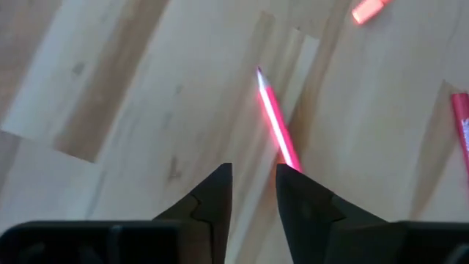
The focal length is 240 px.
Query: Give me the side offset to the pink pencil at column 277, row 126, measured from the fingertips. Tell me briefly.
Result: Looks like 13 millimetres to the right.
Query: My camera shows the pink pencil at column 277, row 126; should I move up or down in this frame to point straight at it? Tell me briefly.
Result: Go up to aim at the pink pencil at column 277, row 126.
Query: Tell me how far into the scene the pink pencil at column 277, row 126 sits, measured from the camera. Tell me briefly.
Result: Close to 136 millimetres.
